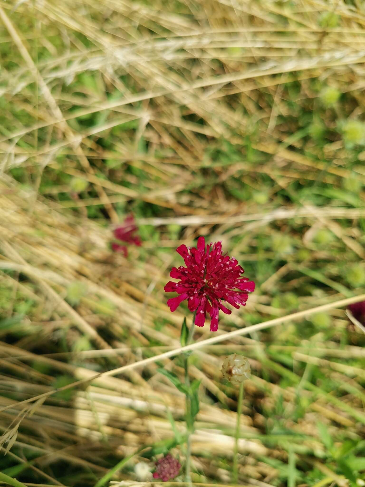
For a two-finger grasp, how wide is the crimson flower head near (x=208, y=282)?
2.9 cm.
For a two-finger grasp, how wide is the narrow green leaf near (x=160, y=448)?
0.4 cm.
